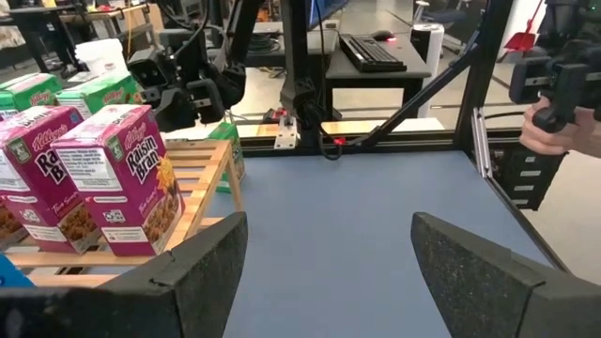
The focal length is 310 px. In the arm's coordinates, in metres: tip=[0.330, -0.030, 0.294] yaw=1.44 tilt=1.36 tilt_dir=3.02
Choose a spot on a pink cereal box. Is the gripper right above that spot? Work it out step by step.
Pink cereal box: pixel (40, 197)
Where the gripper would land: below the picture
Offset right in the picture ≈ -0.227 m
Offset up in the picture ≈ 0.113 m
Picture right, in the arm's axes = (cos(yaw), sin(yaw)) = (cos(1.44), sin(1.44)) = (0.130, 0.991)
Picture up, in the arm's axes = (-sin(yaw), cos(yaw)) = (-0.991, 0.130)
Move = offset right × picture right + offset up × picture up = -0.227 × (0.130, 0.991) + 0.113 × (-0.991, 0.130) = (-0.141, -0.210) m
Goal = tip + move = (0.330, -0.030) + (-0.141, -0.210) = (0.189, -0.240) m
Length of the move = √((-0.141)² + (-0.210)²) = 0.253 m
Lined up (within 0.02 m)? 0.253 ≥ 0.02, so no
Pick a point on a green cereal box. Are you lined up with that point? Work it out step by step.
Green cereal box: pixel (30, 90)
Where the gripper would land: below the picture
Offset right in the picture ≈ -0.314 m
Offset up in the picture ≈ 0.247 m
Picture right, in the arm's axes = (cos(yaw), sin(yaw)) = (cos(1.44), sin(1.44)) = (0.130, 0.991)
Picture up, in the arm's axes = (-sin(yaw), cos(yaw)) = (-0.991, 0.130)
Move = offset right × picture right + offset up × picture up = -0.314 × (0.130, 0.991) + 0.247 × (-0.991, 0.130) = (-0.286, -0.279) m
Goal = tip + move = (0.330, -0.030) + (-0.286, -0.279) = (0.044, -0.309) m
Length of the move = √((-0.286)² + (-0.279)²) = 0.400 m
Lined up (within 0.02 m)? 0.400 ≥ 0.02, so no
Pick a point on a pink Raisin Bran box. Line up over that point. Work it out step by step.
Pink Raisin Bran box: pixel (111, 149)
Where the gripper would land: below the picture
Offset right in the picture ≈ -0.150 m
Offset up in the picture ≈ 0.109 m
Picture right, in the arm's axes = (cos(yaw), sin(yaw)) = (cos(1.44), sin(1.44)) = (0.130, 0.991)
Picture up, in the arm's axes = (-sin(yaw), cos(yaw)) = (-0.991, 0.130)
Move = offset right × picture right + offset up × picture up = -0.150 × (0.130, 0.991) + 0.109 × (-0.991, 0.130) = (-0.128, -0.134) m
Goal = tip + move = (0.330, -0.030) + (-0.128, -0.134) = (0.202, -0.164) m
Length of the move = √((-0.128)² + (-0.134)²) = 0.185 m
Already lined up (within 0.02 m)? 0.185 ≥ 0.02, so no
